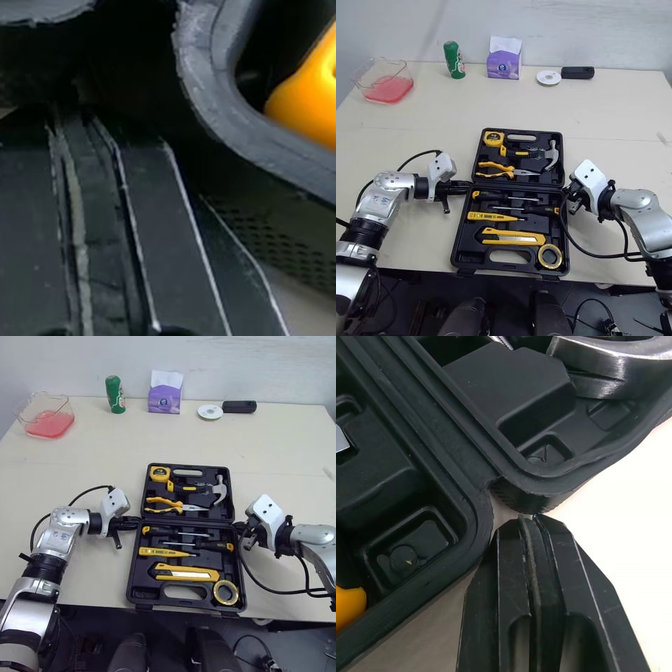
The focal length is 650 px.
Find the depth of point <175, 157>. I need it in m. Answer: 0.070 meters
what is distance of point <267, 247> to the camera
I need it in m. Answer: 0.086 meters
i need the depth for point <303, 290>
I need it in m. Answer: 0.102 meters
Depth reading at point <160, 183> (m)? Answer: 0.066 meters
